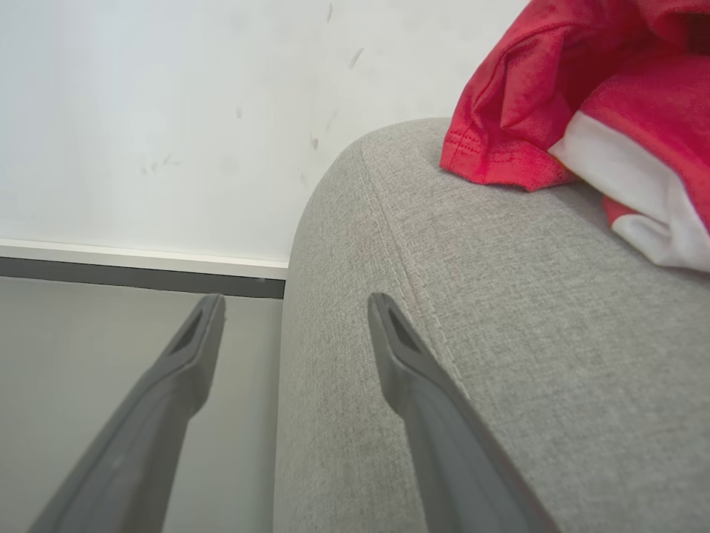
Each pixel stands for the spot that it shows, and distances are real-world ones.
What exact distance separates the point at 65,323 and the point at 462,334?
1.806 ft

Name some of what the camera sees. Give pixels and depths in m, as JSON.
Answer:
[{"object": "grey seat", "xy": [501, 333], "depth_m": 0.113}]

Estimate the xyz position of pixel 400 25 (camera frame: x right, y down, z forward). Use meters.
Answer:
(0.044, -0.241, 0.380)

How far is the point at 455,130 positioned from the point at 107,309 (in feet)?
1.709

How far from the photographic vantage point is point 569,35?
0.498 feet

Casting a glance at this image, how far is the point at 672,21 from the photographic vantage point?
4.99 inches

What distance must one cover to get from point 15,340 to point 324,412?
1.684 feet

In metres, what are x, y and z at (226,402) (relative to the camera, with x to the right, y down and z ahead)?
(-0.157, 0.167, 0.414)

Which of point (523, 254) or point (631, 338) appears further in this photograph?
point (523, 254)

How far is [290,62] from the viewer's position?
0.385 m

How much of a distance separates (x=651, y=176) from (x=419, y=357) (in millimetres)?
105

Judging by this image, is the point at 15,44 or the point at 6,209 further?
the point at 6,209

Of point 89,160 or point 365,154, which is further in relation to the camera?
point 89,160

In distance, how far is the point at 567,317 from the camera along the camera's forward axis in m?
0.112

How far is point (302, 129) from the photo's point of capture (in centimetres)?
42.5

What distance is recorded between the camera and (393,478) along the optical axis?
0.100 metres

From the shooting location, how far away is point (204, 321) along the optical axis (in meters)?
0.093

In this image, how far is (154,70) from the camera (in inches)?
14.55
